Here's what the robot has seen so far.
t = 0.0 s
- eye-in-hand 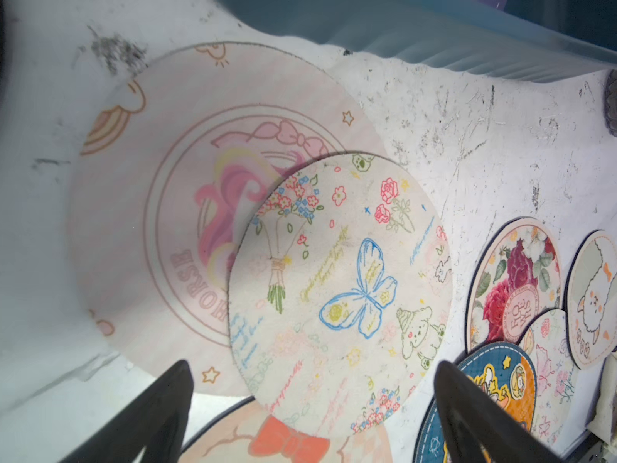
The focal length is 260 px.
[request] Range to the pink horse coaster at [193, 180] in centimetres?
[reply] roughly 13.0 cm
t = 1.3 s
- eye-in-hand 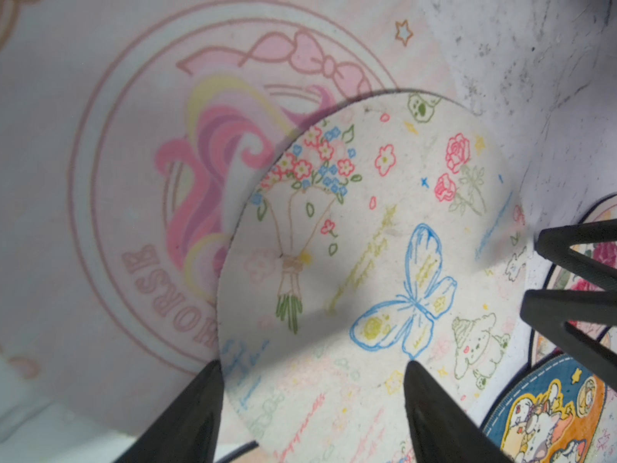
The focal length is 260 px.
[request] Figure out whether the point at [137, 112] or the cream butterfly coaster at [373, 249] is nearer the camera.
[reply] the point at [137, 112]
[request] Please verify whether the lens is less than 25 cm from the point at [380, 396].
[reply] yes
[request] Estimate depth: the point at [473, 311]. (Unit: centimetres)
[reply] roughly 14.7 cm
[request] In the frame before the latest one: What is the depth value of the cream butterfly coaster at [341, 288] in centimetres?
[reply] roughly 17.0 cm
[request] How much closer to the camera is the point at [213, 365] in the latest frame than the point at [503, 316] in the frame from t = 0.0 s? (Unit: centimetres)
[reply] 16.4 cm
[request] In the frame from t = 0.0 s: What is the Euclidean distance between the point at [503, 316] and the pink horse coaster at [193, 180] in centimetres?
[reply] roughly 29.8 cm
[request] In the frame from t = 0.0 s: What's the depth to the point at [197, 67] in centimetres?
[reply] roughly 12.7 cm
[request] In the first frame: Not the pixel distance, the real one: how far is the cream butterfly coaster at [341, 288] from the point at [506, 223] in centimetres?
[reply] roughly 19.1 cm
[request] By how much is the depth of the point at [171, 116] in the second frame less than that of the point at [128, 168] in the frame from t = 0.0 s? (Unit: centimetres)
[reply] 4.1 cm
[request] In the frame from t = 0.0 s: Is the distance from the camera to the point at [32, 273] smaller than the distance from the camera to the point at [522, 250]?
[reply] yes
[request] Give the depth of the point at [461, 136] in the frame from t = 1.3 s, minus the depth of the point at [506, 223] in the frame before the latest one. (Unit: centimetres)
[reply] -12.4 cm
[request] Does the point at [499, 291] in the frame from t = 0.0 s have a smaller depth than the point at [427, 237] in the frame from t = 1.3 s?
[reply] no
